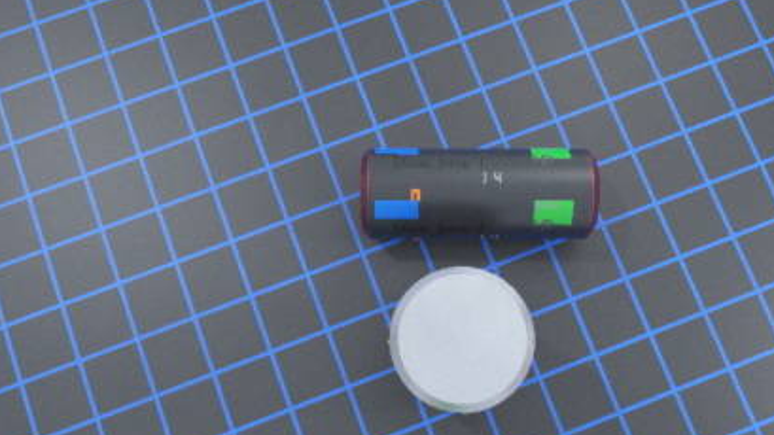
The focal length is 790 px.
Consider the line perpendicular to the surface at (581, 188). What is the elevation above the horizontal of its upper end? roughly 84°
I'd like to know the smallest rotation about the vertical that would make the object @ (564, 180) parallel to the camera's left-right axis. roughly 1°
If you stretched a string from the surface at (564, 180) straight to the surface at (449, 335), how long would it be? roughly 0.132 metres
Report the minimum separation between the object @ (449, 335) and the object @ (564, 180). roughly 0.030 metres
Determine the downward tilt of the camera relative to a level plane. roughly 78°
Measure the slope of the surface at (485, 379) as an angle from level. roughly 0°
